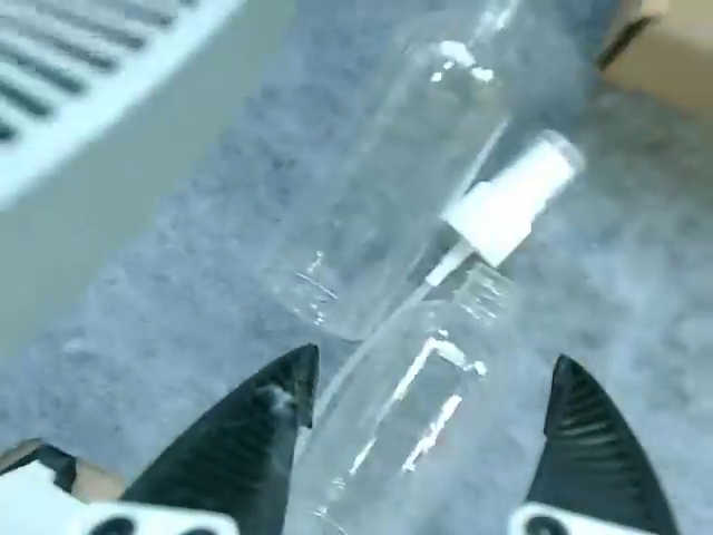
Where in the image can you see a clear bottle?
(407,408)

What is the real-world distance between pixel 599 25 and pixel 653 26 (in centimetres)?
4.4

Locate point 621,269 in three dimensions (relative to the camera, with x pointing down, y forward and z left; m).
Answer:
(0.000, 0.160, -0.080)

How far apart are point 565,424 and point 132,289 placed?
157 mm

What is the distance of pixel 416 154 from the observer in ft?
0.550

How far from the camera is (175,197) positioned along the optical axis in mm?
182

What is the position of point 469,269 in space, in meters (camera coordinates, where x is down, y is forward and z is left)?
(0.000, 0.167, -0.034)

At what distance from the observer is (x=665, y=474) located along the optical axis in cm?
16.2

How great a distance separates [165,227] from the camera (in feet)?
0.604

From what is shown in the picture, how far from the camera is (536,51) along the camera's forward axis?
0.159 m

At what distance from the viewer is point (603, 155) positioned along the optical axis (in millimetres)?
158

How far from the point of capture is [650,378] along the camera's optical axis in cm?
16.0

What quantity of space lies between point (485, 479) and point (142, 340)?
0.133 meters

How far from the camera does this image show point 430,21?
0.164 m

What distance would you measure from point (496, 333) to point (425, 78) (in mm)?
88

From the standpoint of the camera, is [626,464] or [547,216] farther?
[547,216]

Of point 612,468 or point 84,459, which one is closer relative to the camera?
point 612,468
